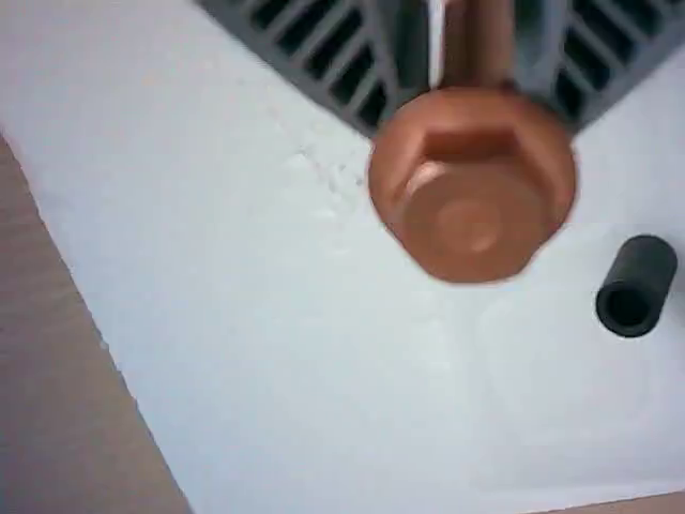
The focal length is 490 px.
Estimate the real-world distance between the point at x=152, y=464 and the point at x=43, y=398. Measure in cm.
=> Roughly 6.2 cm.
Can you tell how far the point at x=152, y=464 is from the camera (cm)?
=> I'd estimate 24.4 cm.
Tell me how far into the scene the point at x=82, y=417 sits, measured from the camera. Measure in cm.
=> 24.2 cm or so.
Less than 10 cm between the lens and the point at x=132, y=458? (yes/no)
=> no
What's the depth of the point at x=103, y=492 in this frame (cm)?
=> About 23.5 cm from the camera.
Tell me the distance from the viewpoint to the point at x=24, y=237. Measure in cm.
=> Roughly 25.0 cm.
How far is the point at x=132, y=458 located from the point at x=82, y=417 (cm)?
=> approx 3.2 cm
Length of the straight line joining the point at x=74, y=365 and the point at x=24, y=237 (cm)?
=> approx 7.1 cm
